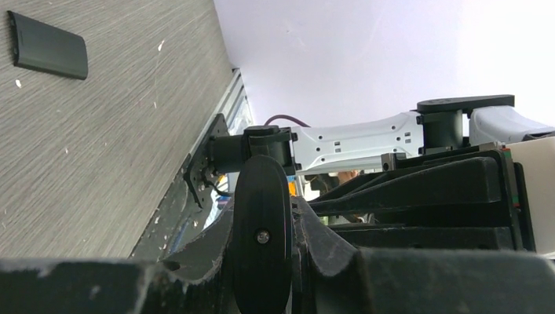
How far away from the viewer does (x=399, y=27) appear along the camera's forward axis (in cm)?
71.8

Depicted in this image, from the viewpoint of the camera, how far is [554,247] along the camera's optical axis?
15.8 cm

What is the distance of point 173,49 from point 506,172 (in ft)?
1.47

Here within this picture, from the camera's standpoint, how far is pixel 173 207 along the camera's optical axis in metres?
0.45

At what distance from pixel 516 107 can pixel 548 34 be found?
0.17 metres

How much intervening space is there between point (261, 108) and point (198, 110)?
0.31m

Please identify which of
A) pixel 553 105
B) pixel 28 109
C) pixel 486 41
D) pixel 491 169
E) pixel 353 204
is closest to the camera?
pixel 491 169

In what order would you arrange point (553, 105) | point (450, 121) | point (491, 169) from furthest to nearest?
point (553, 105) > point (450, 121) > point (491, 169)

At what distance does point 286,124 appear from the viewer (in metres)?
0.88

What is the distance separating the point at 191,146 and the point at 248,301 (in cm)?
45.3

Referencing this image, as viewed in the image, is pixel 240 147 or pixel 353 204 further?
pixel 240 147

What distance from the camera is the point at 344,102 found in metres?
0.83

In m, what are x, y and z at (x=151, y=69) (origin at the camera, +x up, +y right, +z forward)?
(0.110, -0.158, 0.424)

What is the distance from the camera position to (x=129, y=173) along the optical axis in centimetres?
35.9

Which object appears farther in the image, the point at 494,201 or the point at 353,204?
the point at 353,204

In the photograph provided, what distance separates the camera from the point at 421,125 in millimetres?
507

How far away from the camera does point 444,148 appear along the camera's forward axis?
493 mm

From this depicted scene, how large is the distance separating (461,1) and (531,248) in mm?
679

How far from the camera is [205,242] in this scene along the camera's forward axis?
0.312 ft

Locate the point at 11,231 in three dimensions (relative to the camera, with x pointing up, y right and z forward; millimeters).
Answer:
(-50, -180, 227)

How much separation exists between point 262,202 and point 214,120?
21.48 inches

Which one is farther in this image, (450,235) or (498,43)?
(498,43)

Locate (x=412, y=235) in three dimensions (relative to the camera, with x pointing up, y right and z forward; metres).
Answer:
(-0.043, 0.073, 0.184)
